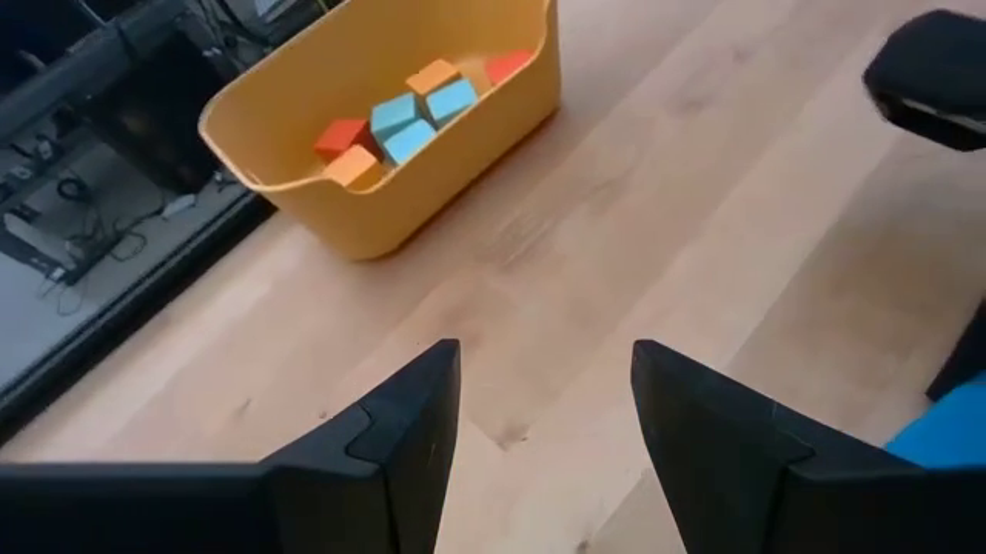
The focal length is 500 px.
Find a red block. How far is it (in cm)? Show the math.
Pixel: (347, 131)
Edge pixels: (315, 142), (372, 137)
Span in the image = √((372 - 315)² + (142 - 137)²) = 57 px
Actual span ≈ 3.9 cm
Distance = focal length × actual span / span in the image = 500 × 3.9 / 57 = 34.2 cm
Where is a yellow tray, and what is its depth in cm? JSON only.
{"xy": [341, 68], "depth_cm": 34.2}
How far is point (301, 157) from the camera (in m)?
0.347
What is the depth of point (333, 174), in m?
0.304
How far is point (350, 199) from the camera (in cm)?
24.5
